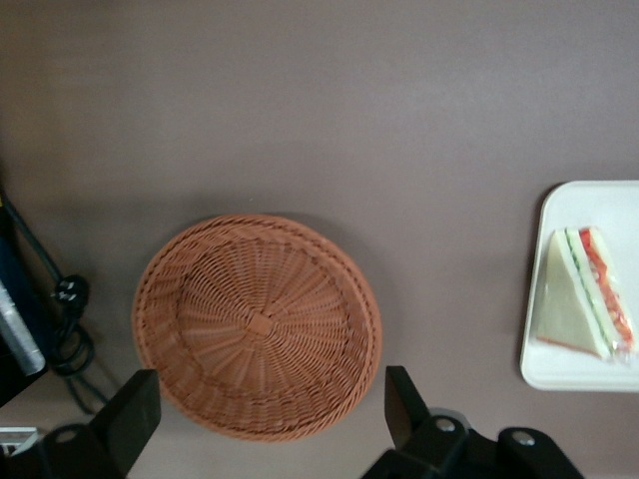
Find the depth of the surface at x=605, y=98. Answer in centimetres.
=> 41.2
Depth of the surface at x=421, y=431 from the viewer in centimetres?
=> 10.4
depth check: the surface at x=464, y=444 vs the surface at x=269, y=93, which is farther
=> surface at x=269, y=93
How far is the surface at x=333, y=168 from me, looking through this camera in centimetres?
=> 44.6
